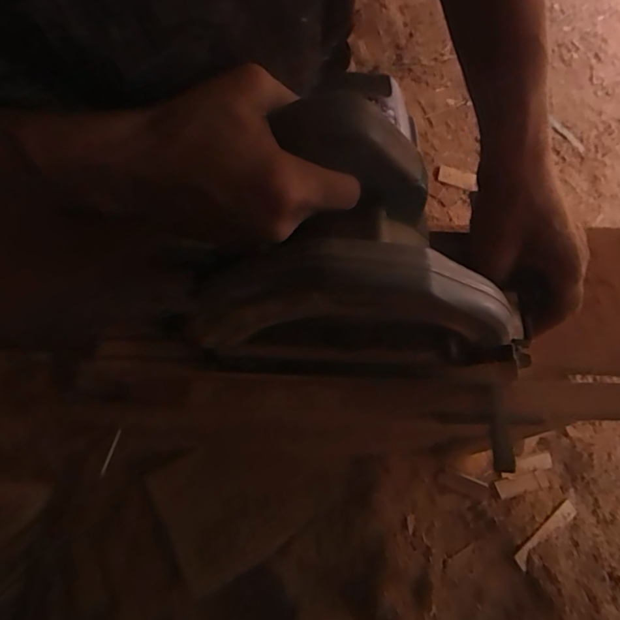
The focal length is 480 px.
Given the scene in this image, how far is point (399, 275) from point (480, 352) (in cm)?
9.9

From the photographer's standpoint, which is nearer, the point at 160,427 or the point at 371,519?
the point at 371,519

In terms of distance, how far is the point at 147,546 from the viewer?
91.7 centimetres

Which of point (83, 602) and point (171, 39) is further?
point (83, 602)

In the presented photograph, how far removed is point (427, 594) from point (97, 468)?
0.700m

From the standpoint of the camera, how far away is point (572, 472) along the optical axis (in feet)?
3.317

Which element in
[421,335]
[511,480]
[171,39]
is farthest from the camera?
[511,480]

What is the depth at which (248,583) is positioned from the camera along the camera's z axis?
87.8 cm

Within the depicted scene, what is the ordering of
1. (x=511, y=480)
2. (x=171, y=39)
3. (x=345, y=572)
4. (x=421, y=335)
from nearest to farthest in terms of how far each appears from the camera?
(x=171, y=39) < (x=421, y=335) < (x=345, y=572) < (x=511, y=480)

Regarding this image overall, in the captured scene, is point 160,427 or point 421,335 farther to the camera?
point 160,427

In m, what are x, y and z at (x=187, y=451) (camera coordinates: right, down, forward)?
(-0.258, 0.298, 1.006)

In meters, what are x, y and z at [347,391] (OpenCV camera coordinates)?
(0.029, 0.063, 0.371)

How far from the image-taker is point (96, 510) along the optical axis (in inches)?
38.35

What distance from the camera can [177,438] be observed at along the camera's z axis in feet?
3.341

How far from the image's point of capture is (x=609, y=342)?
1.542 feet

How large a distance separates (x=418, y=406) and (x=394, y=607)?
63.8 cm

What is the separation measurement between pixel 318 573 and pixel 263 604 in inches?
4.32

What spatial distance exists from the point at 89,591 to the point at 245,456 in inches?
14.77

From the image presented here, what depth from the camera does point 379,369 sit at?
359 millimetres

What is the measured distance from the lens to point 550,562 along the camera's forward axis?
2.958ft

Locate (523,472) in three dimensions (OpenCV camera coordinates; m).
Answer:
(0.440, 0.334, 0.981)

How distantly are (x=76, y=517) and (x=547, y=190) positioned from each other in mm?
1054

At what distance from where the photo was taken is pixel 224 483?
0.979 metres
